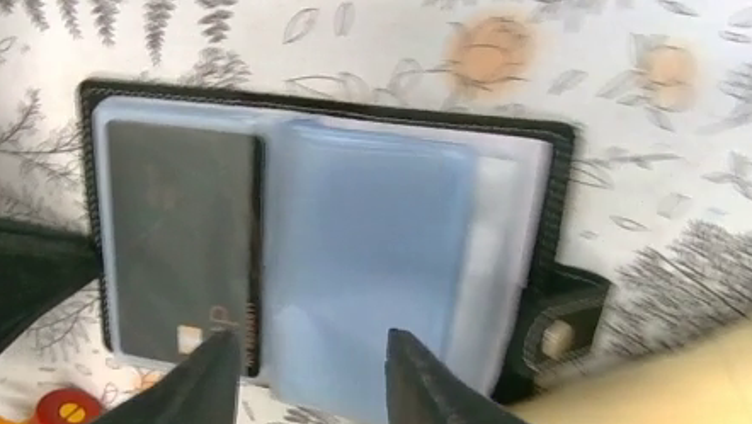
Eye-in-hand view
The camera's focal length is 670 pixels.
Would the card holder seen at (x=545, y=295) remain out of reach after the fingertips travel 4 cm straight toward it?
A. Yes
B. No
-> A.
The card holder seen at (x=545, y=295) is the destination. Which way should the black credit card be pushed: left or right?
A. right
B. left
-> A.
If the robot picked up the card holder seen at (x=545, y=295), which way would it have to carry it in the image to reach the black credit card, down or up?
A. down
B. up
-> B.
Is the gripper's fingertip position short of the black credit card after moving 5 cm forward?
A. No
B. Yes
-> B.
